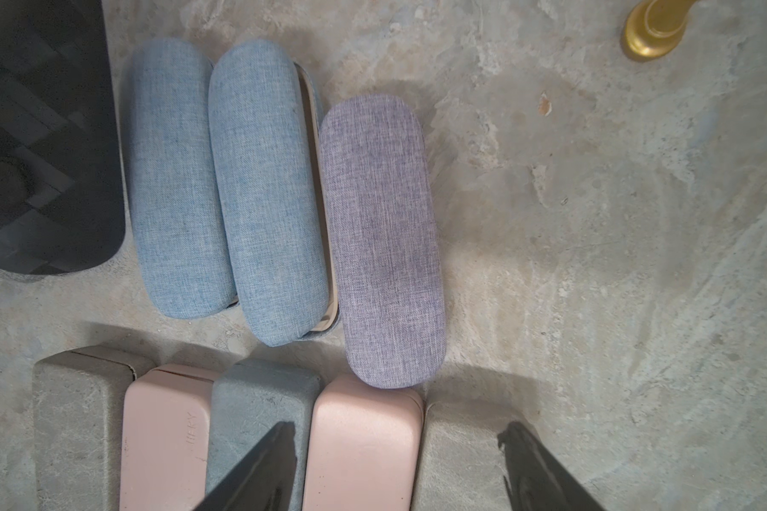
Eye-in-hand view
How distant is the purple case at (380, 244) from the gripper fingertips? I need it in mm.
90
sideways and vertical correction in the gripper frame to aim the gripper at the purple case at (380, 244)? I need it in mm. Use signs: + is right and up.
(-10, 28)
